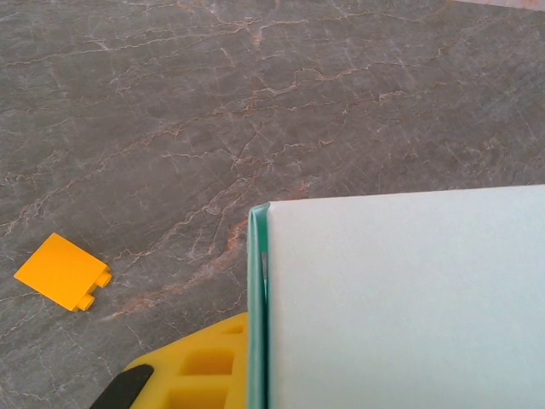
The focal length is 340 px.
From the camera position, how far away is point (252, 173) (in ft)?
0.894

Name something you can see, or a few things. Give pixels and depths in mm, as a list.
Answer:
- orange block (61,273): 197 mm

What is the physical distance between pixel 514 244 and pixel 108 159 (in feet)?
0.815

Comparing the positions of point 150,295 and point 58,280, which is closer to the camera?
point 58,280

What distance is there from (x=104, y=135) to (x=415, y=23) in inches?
14.99

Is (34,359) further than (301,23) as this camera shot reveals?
No

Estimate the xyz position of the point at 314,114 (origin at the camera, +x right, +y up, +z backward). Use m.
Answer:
(0.043, 0.084, -0.311)

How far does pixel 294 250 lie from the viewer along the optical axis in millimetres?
54

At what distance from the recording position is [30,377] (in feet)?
0.620

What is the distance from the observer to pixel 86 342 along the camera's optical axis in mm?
202

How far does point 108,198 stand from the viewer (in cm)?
23.4

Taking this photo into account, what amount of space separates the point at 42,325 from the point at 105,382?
0.050 m

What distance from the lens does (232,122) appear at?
0.283m

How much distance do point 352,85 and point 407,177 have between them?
10.8 cm

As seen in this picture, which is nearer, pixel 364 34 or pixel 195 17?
pixel 195 17

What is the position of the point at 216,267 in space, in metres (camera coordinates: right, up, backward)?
(-0.037, -0.045, -0.239)

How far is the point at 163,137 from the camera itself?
0.261 m

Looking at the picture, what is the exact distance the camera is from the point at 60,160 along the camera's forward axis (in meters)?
0.233
